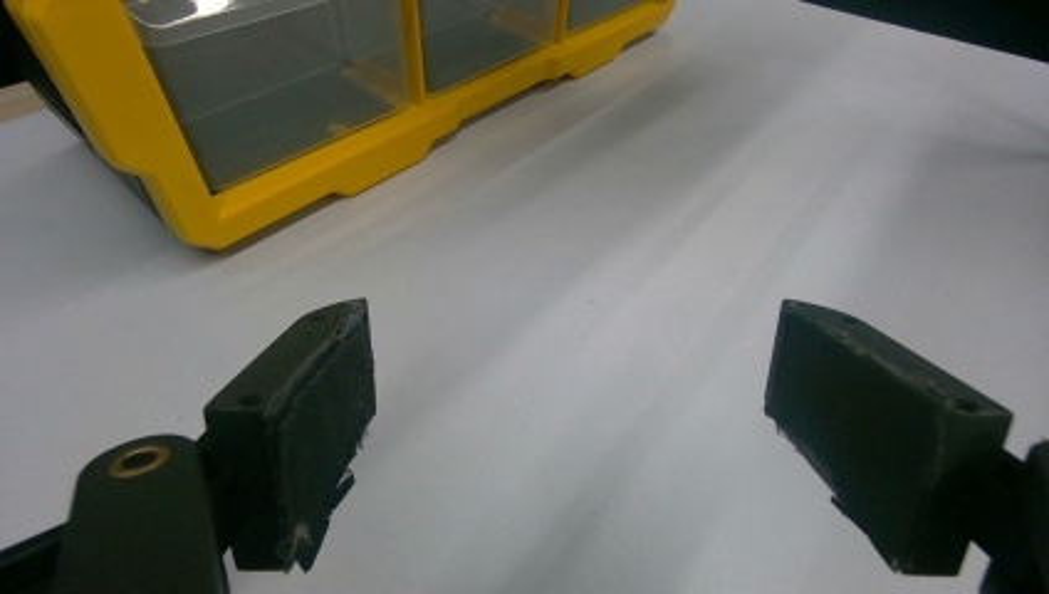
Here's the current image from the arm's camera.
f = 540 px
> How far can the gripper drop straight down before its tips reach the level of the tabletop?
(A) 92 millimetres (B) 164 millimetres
A
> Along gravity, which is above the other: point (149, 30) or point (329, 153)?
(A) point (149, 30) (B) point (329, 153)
A
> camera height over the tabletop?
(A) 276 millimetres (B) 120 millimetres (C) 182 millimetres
C
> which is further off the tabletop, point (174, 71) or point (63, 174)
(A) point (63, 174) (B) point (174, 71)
B
